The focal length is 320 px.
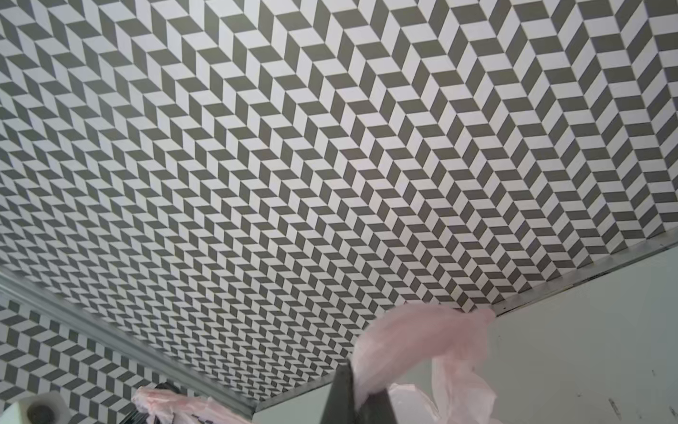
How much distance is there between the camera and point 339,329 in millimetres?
660

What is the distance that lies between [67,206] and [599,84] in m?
0.75

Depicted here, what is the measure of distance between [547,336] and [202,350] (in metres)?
0.68

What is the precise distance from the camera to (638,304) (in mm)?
415

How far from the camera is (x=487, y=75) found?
351 mm

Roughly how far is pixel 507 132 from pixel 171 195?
1.567ft

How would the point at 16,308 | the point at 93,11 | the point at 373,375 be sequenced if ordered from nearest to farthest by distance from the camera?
the point at 373,375
the point at 93,11
the point at 16,308

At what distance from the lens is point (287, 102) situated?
15.06 inches

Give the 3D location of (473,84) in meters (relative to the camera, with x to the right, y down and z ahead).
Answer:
(0.153, -0.137, 0.357)

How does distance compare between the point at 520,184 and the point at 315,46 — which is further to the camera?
the point at 520,184

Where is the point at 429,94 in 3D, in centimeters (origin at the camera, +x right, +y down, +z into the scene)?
(10.6, -12.9, 36.7)

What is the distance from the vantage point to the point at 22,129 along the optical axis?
16.79 inches

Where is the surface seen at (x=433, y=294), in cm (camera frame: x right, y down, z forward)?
(16.8, 13.6, 57.7)

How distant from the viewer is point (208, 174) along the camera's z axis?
456mm

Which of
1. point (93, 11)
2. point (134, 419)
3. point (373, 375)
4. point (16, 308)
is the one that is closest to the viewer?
point (373, 375)

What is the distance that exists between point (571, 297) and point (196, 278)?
615 millimetres

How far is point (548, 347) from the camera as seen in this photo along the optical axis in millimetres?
458

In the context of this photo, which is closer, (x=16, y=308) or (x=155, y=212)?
(x=155, y=212)

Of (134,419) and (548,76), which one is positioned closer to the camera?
(134,419)

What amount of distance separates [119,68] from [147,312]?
0.49 meters

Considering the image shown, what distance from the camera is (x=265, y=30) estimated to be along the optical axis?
33.3 centimetres

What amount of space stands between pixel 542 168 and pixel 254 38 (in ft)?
1.26

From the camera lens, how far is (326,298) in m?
0.61
